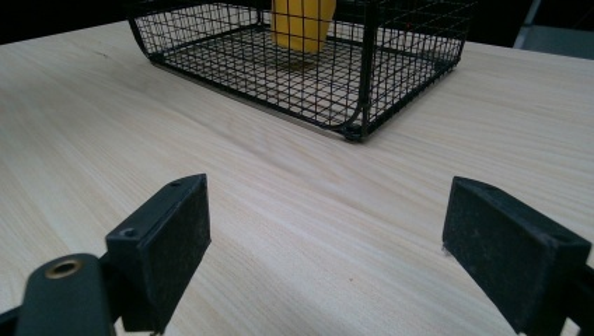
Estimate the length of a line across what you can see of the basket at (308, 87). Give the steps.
Actual size ≈ 31.3 cm
Opposite edges: (171, 70), (450, 70)
Size in the image = 450 − 171 = 279 px
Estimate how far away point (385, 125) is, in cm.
25.4
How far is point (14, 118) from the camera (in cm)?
28.0
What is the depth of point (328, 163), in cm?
21.6
